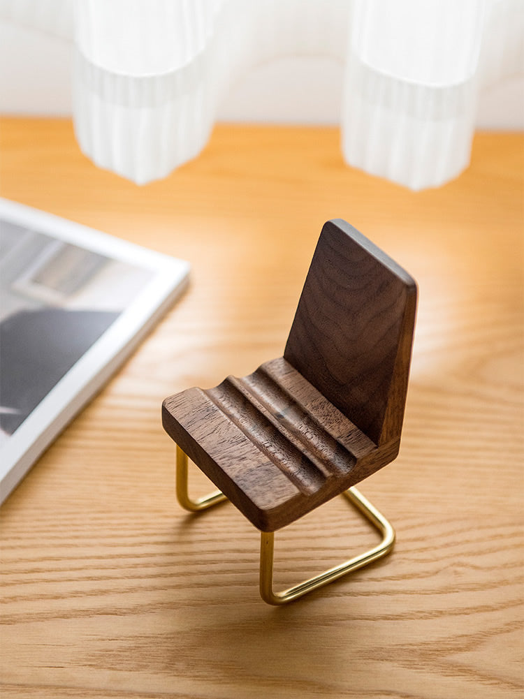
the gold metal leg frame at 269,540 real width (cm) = 5.2
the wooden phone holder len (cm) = 13.5
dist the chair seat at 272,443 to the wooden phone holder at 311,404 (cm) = 2.5
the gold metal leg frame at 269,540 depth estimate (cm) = 47.5
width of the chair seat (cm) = 5.9
